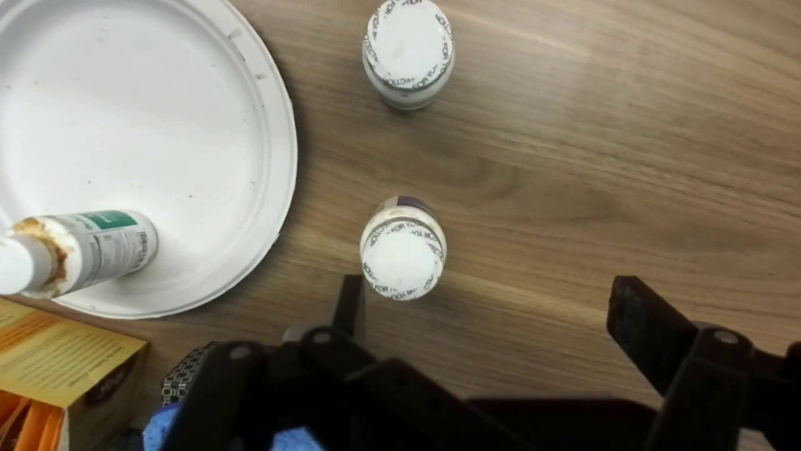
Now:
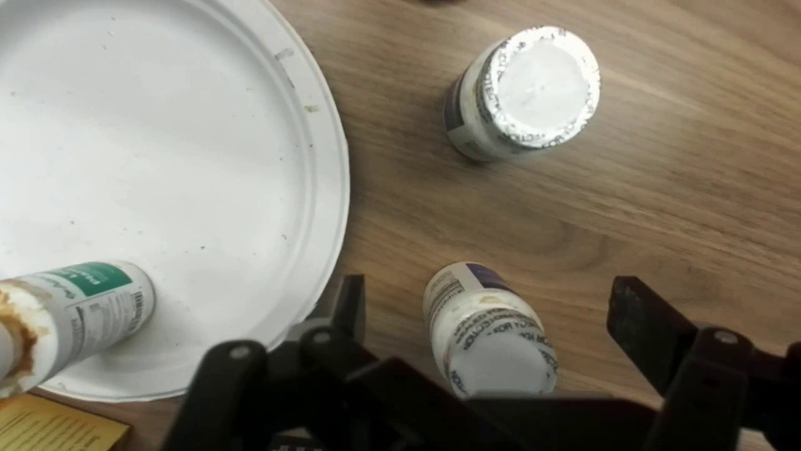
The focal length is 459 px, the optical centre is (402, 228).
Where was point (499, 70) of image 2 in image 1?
[374, 31]
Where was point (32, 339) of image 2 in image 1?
[64, 255]
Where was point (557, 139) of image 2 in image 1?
[423, 81]
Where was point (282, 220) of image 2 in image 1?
[250, 170]
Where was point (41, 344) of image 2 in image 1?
[70, 258]
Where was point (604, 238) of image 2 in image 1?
[515, 169]
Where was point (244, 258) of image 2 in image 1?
[223, 203]
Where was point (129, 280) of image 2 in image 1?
[135, 223]
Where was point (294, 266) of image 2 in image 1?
[260, 205]
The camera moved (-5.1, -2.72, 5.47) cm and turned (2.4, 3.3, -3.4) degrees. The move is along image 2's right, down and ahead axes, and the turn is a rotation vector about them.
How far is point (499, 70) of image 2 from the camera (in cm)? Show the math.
Match in image 1: (374, 31)
Lens distortion: small
Corrected for the turn = (374, 31) rotated by (-2.4, -3.3, 3.4) degrees = (359, 50)
Parallax in x = 359 - 499 = -140 px
Pixels from centre = 359 - 402 = -43 px
Depth = (focal length * move right - pixels from centre * move ahead) / parallax = (459 * (-5.1) - (-43) * 5.47) / (-140) = (-2340.9 - (-235.21)) / (-140) = -2105.69 / (-140) = 15.0 cm
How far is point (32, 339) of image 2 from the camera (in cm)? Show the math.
Match in image 1: (64, 255)
Lens distortion: small
Corrected for the turn = (64, 255) rotated by (-2.4, -3.3, 3.4) degrees = (19, 254)
Parallax in y = 254 - 339 = -85 px
Pixels from centre = 254 - 228 = 26 px
Depth = (focal length * move down - pixels from centre * move ahead) / parallax = (459 * (-2.72) - 26 * 5.47) / (-85) = (-1248.48 - 142.22) / (-85) = -1390.7 / (-85) = 16.4 cm
